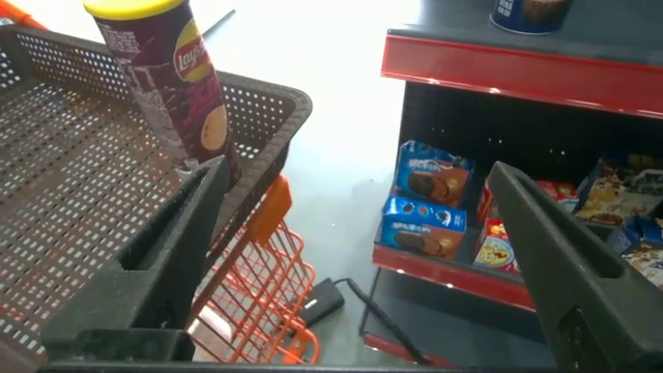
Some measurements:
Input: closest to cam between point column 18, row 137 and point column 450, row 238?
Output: point column 450, row 238
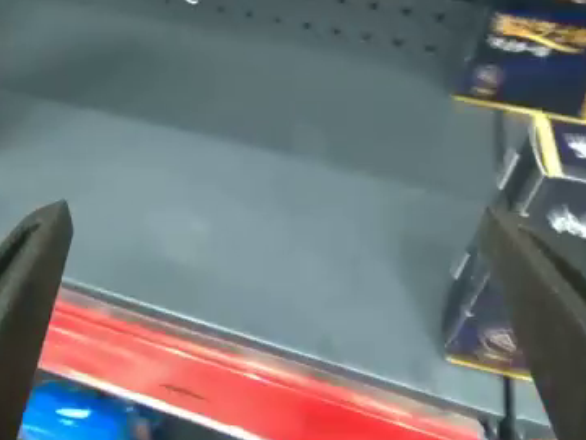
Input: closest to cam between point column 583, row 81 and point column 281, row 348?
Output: point column 281, row 348
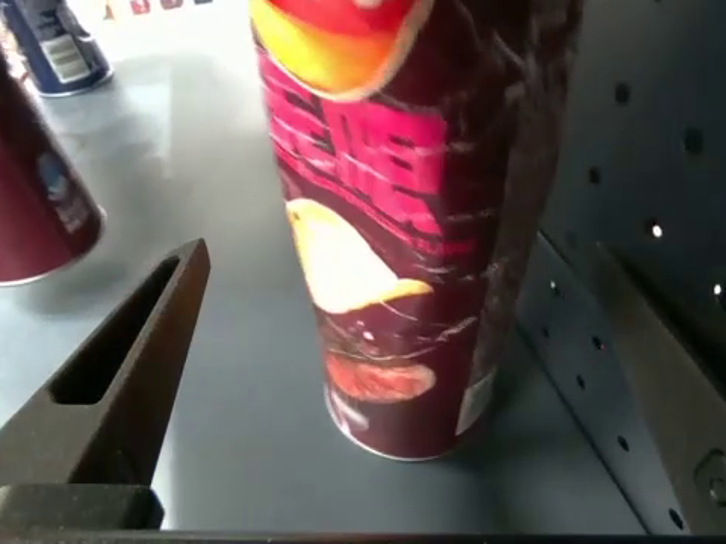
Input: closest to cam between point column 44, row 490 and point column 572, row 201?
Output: point column 44, row 490
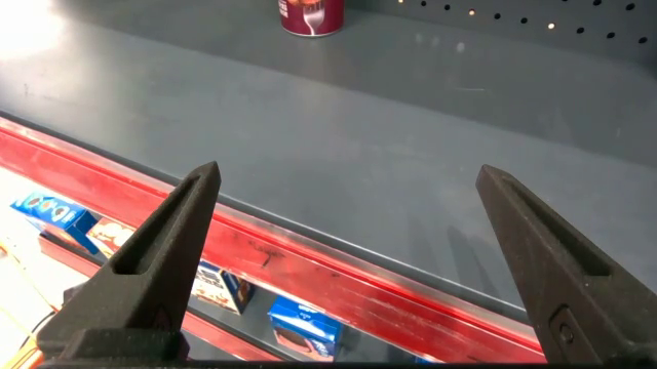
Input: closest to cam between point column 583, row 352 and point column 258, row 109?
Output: point column 583, row 352
